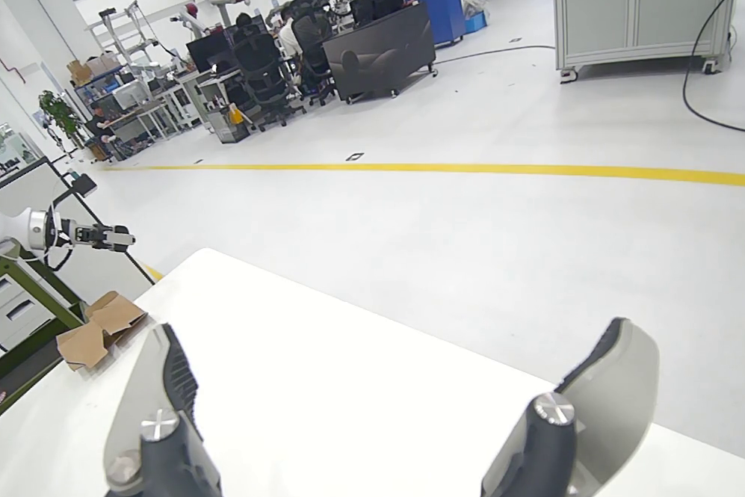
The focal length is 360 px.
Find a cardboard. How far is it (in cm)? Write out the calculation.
Pixel: (112, 315)
Endpoints: (65, 362), (128, 300)
Size in the image = sqrt((128 - 65)^2 + (362 - 300)^2) = 88 px
Real size ≈ 14.3 cm
Distance = focal length * real size / size in the image = 360 * 14.3 / 88 = 58.5 cm
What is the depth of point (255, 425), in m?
0.417
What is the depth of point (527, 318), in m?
1.159
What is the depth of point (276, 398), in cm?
43.7
